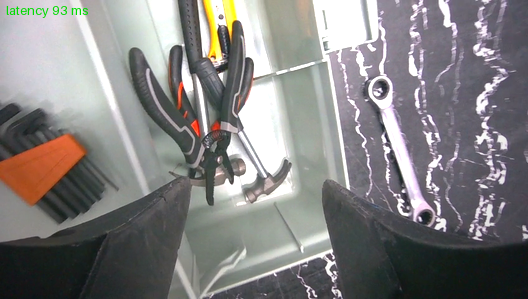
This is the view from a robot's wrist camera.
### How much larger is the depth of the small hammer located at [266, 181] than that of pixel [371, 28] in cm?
9.8

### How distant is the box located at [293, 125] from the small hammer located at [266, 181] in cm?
7.2

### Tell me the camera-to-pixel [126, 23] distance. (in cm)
26.9

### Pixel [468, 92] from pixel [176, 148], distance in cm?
39.4

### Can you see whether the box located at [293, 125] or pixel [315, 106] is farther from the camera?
box located at [293, 125]

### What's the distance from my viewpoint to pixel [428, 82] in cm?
35.0

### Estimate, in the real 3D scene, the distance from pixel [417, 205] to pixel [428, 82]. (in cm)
16.7

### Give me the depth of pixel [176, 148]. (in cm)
30.5

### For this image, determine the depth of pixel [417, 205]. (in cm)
37.4

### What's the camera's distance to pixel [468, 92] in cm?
36.4

